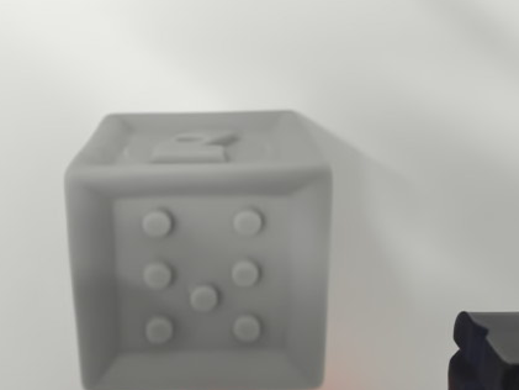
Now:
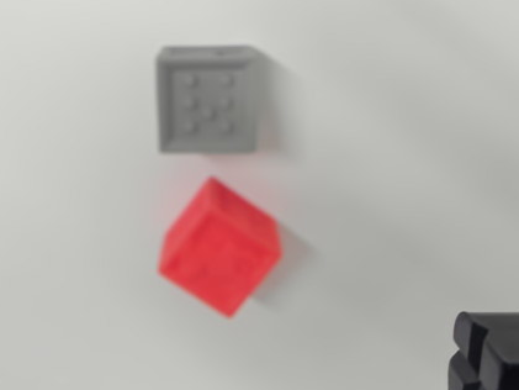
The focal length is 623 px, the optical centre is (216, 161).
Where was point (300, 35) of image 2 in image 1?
[403, 87]
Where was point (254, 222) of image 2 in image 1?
out of view
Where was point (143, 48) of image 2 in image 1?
[63, 117]
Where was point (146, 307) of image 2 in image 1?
out of view
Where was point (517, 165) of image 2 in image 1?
out of view
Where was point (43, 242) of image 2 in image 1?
out of view
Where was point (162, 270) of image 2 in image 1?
out of view
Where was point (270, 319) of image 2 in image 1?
out of view
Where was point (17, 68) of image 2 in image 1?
out of view
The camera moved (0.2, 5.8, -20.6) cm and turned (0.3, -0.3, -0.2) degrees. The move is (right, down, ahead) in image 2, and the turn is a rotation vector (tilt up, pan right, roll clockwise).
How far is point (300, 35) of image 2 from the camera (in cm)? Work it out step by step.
Same point in image 1: (403, 87)
Lens distortion: small
With the camera's turn undone = (403, 87) rotated by (-0.3, 0.3, 0.2) degrees = (407, 91)
Disparity in x = 407 − 300 = 107 px
Pixels from centre = 407 − 216 = 191 px
Depth = (focal length × move right − pixels from centre × move ahead) ÷ disparity = (623 × 0.2 − 191 × (-20.6)) ÷ 107 = (124.6 − (-3934.6)) ÷ 107 = 4059.2 ÷ 107 = 37.9 cm
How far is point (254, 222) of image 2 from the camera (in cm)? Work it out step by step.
Same point in image 1: out of view, so can't triangulate
Depth by eye ≈ 38.6 cm
